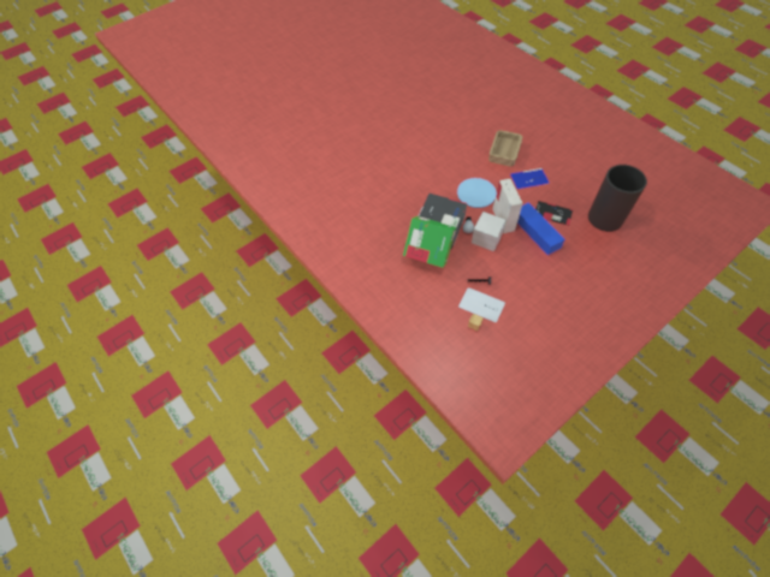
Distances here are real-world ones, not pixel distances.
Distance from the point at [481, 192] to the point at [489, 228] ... 16.3cm
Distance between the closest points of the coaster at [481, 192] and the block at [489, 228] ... 5.8cm
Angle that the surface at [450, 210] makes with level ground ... 0 degrees
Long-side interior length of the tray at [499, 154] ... 8.7cm
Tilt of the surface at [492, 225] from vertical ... 90 degrees
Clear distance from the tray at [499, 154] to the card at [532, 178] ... 2.4cm
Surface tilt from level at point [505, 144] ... 1 degree
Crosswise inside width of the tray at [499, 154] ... 5.6cm
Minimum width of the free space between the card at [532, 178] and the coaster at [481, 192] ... 5.4cm
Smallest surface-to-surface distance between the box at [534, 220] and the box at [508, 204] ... 1.0cm
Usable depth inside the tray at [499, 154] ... 1.7cm
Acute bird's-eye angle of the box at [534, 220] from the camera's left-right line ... 60 degrees
